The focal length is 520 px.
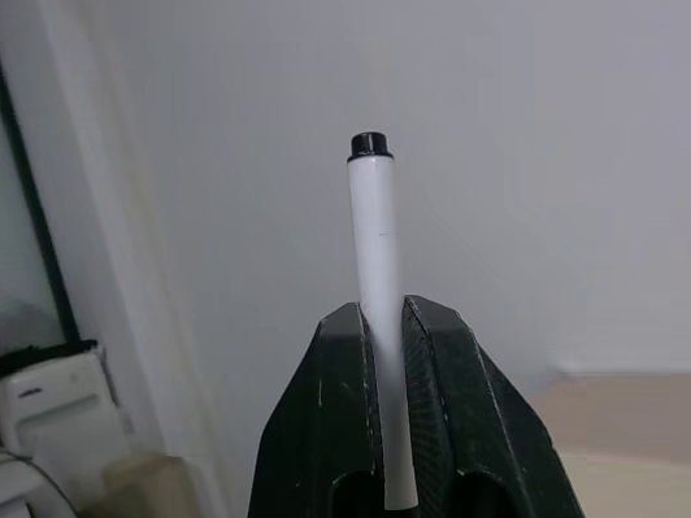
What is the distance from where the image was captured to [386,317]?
9.3 centimetres

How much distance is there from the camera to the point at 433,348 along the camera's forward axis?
0.074 meters

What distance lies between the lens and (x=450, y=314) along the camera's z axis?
8.3 centimetres

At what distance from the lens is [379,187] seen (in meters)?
0.096

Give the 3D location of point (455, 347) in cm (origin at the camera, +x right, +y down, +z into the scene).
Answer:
(1.6, 1.3, 7.4)

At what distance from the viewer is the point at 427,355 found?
0.073 metres

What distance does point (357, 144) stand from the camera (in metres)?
0.099

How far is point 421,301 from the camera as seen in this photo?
88 millimetres

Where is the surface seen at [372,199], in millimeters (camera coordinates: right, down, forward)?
(5, -11, 96)

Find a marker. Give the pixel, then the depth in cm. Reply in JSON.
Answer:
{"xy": [374, 243], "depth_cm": 9.5}

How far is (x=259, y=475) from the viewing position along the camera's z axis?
6.1cm
